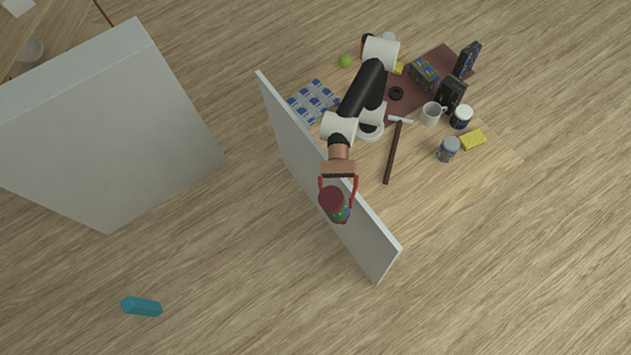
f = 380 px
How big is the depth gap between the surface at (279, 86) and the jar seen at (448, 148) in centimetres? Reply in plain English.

The surface at (279, 86) is farther by 114 centimetres.

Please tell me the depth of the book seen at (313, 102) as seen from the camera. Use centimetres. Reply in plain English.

The book seen at (313, 102) sits about 170 centimetres away.

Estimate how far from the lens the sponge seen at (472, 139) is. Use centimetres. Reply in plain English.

The sponge seen at (472, 139) sits about 158 centimetres away.

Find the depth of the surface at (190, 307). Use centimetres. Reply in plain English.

Around 206 centimetres.

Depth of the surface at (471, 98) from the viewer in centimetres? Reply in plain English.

It's about 247 centimetres away.

